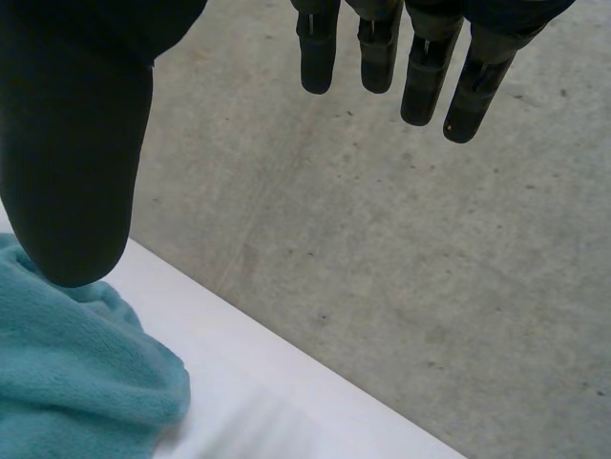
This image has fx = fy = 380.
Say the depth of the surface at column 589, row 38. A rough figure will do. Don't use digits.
fifty-seven centimetres
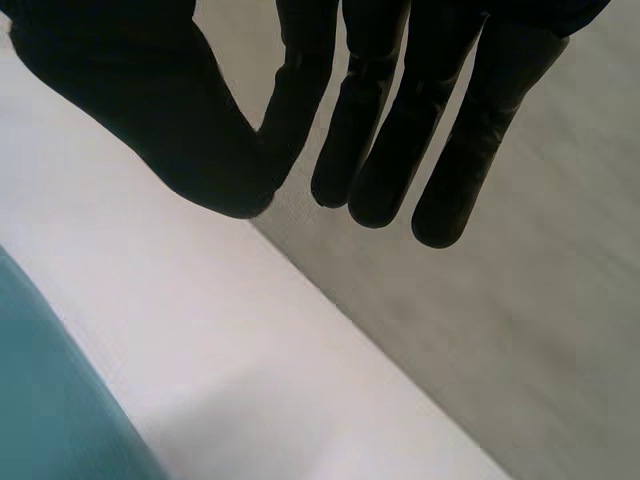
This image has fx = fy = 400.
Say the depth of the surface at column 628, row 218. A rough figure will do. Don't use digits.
forty-seven centimetres
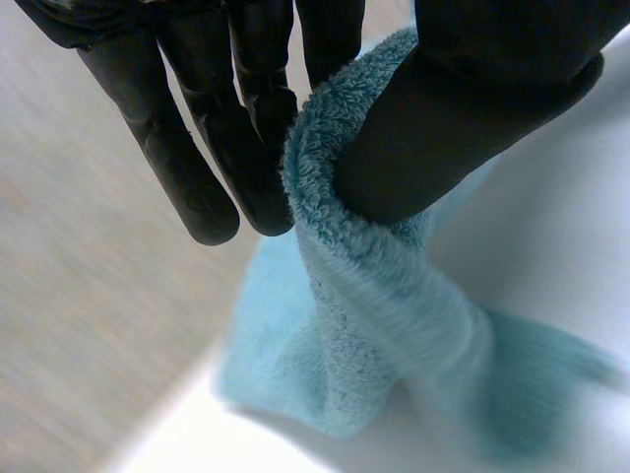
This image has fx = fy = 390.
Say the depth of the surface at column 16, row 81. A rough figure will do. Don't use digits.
sixty centimetres
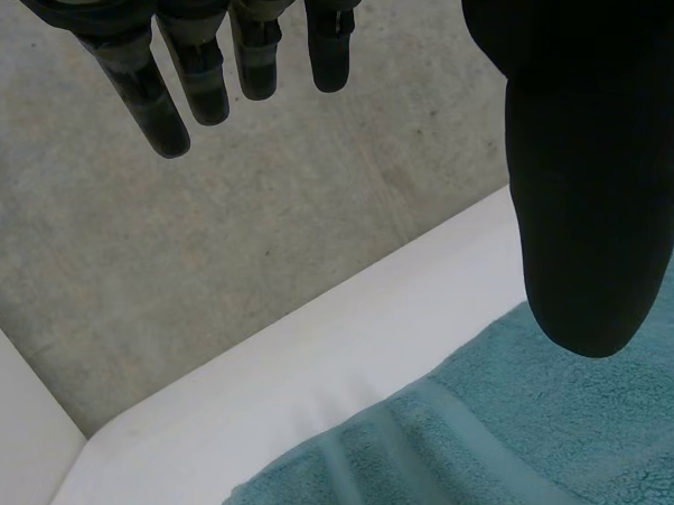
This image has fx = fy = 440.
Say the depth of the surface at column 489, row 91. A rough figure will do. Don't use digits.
seventy-four centimetres
